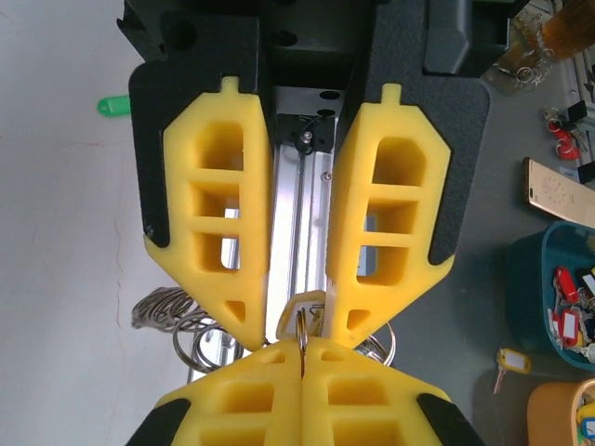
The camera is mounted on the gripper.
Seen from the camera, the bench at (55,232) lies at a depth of 32 cm.
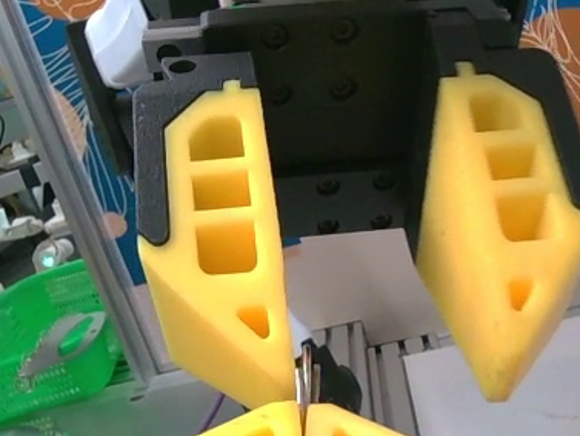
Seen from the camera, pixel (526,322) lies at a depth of 10 cm.
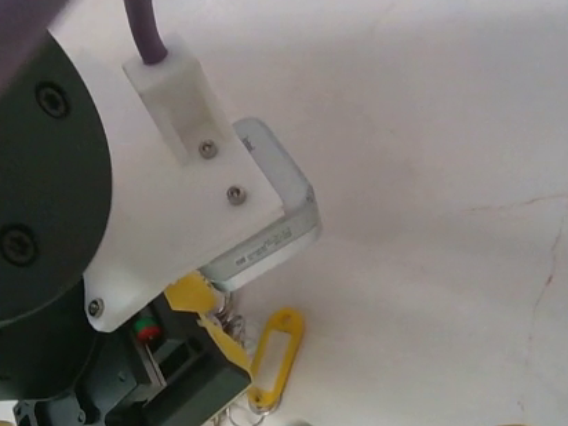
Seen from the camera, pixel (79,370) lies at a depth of 17 cm.
